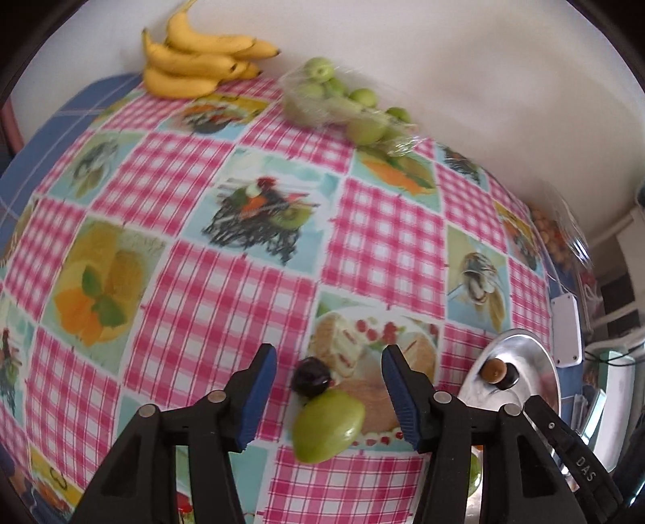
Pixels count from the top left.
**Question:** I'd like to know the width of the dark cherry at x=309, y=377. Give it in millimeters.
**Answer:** About 24 millimeters across.

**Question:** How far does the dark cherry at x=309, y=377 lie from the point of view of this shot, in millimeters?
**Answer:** 146 millimeters or so.

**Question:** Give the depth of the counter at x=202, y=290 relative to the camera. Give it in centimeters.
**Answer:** 16.7 centimeters from the camera.

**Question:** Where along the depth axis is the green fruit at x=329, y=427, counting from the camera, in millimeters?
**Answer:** Somewhere near 126 millimeters.

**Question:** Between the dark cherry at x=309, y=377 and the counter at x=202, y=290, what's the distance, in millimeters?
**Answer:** I get 100 millimeters.

